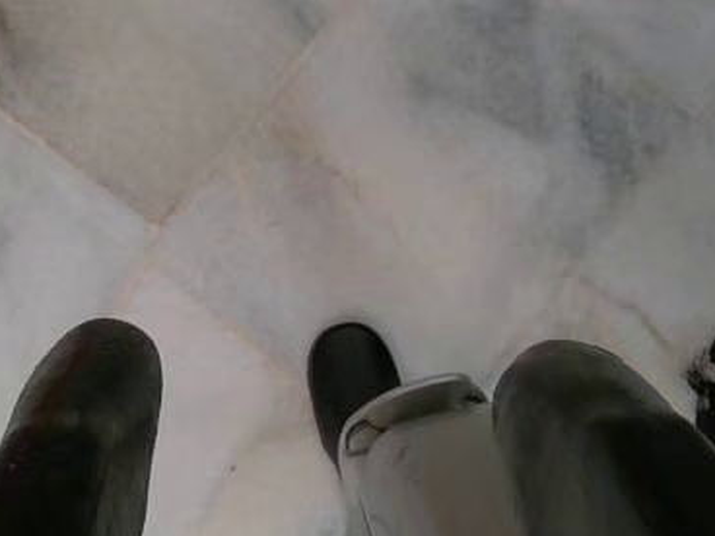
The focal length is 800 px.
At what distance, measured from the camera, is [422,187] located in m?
0.65

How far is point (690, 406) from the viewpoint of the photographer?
658 millimetres

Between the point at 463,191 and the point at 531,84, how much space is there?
0.10m

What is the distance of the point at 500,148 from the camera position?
2.149 feet

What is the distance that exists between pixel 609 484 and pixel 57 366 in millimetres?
59

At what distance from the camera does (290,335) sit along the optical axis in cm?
62.9

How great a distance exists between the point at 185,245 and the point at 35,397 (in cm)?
55.9

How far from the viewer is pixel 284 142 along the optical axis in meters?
0.64

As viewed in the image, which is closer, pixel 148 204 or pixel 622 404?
pixel 622 404

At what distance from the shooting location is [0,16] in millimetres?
625

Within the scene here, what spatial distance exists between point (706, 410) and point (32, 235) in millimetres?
558

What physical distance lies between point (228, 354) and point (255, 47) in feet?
0.81

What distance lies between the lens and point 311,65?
64.5cm

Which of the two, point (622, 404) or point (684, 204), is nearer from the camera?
point (622, 404)

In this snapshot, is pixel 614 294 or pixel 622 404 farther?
pixel 614 294

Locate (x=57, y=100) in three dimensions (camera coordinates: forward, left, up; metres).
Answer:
(0.625, 0.242, 0.135)

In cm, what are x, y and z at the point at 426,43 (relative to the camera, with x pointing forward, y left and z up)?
(65.5, -5.2, 17.8)

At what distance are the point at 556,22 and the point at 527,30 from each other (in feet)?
0.08

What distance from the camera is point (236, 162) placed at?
2.082ft

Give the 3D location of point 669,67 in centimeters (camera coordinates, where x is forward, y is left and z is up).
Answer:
(67.1, -24.5, 15.8)

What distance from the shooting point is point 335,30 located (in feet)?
2.13
